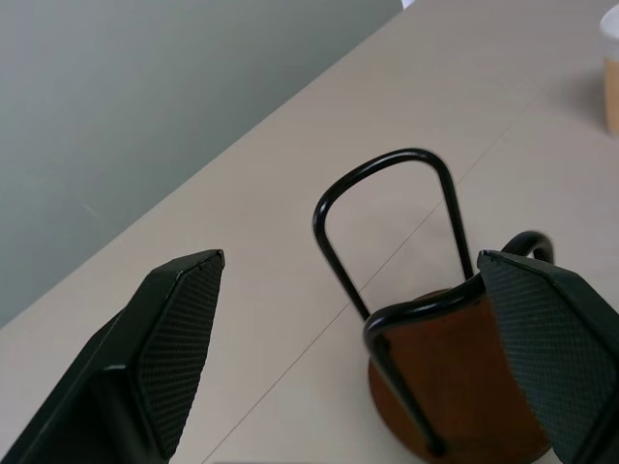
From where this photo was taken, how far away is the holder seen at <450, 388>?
Close to 21.3 centimetres.
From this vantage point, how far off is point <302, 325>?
29.7 centimetres.
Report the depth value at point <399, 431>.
About 20.6 centimetres from the camera.
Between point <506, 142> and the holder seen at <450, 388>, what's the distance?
About 23.5 centimetres, straight-line.
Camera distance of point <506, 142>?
Approximately 34.2 centimetres.
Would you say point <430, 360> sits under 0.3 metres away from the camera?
Yes
